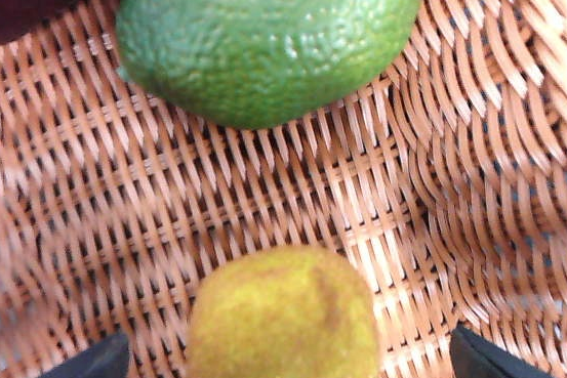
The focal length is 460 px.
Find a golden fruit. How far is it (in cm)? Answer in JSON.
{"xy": [281, 362], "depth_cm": 11.1}
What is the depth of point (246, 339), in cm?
11.2
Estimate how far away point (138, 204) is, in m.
0.160
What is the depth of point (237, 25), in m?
0.111
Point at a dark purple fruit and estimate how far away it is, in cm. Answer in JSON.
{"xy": [8, 4], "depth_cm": 12.4}
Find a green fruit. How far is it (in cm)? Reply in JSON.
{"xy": [262, 45], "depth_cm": 11.2}
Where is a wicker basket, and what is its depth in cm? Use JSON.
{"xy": [530, 187], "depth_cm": 12.4}
